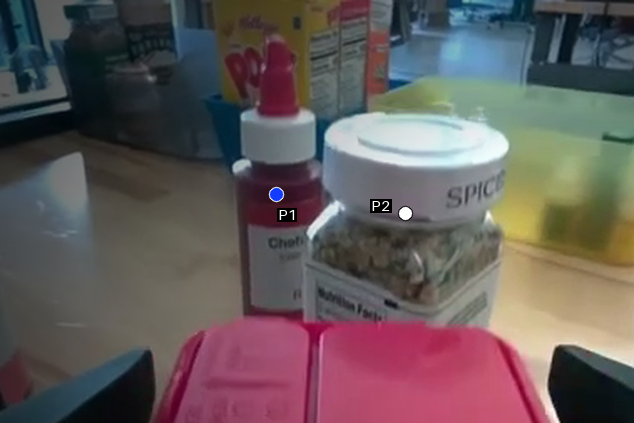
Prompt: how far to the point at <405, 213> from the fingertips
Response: 3.8 cm.

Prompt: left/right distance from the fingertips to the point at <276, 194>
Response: Left 2.5 cm.

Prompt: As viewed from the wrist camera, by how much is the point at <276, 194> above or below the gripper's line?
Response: Up 1.7 cm.

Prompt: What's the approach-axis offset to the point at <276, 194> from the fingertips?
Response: 10.6 cm.

